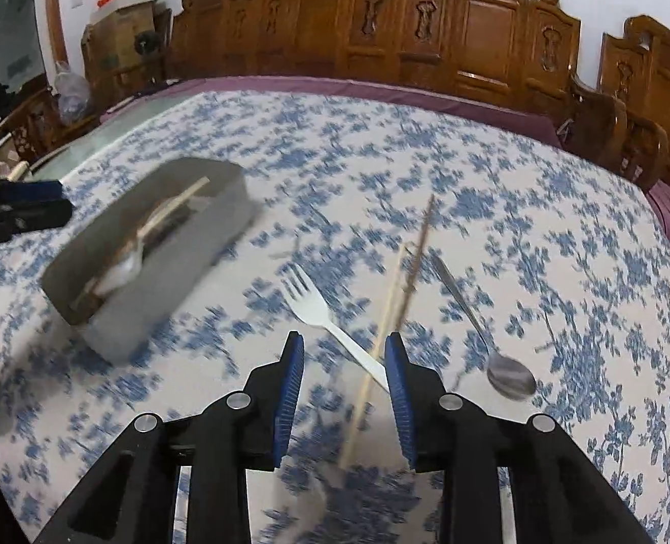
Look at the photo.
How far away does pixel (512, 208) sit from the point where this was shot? roughly 31.0 cm
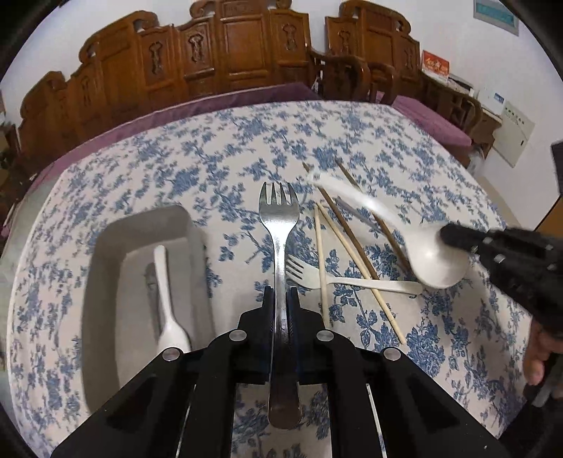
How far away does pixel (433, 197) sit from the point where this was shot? roughly 28.5 cm
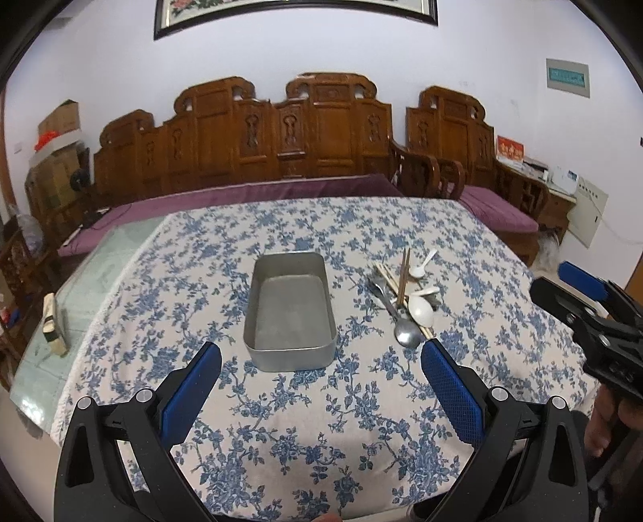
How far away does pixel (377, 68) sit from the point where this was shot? roughly 106.0 cm
